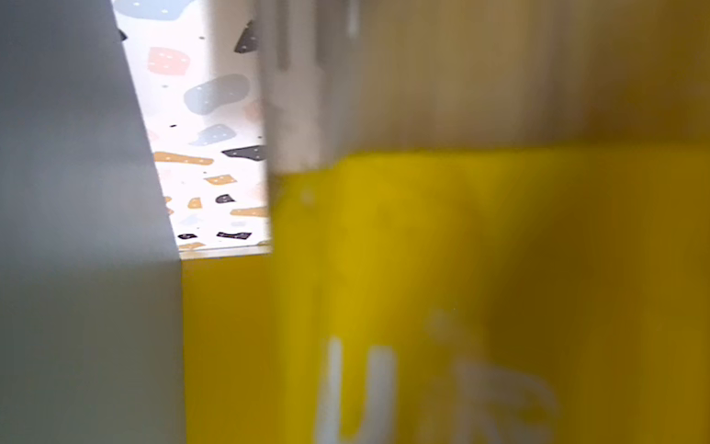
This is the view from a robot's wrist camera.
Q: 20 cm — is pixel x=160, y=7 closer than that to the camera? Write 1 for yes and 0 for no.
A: 0
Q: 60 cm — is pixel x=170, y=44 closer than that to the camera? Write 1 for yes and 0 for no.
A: 1
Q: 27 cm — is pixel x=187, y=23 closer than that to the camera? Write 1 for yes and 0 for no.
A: 0
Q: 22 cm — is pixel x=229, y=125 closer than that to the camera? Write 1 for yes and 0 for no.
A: 0
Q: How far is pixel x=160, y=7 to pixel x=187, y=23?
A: ~1.9 cm
